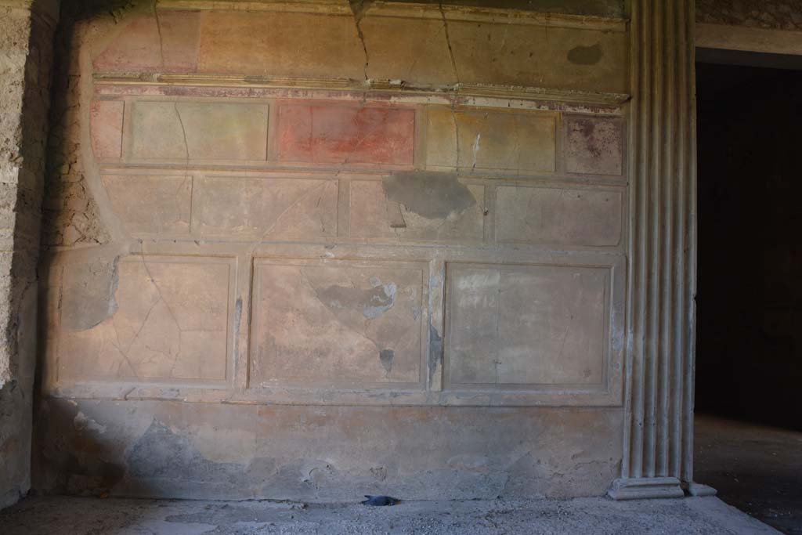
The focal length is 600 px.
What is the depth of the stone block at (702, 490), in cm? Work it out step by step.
Edges: (688, 488), (716, 493)
Physical size ≈ 22.0 cm
Size in the image = √((716 − 688)² + (493 − 488)²) = 28 px
Depth = focal length × physical size / size in the image = 600 × 22.0 / 28 = 471.4 cm
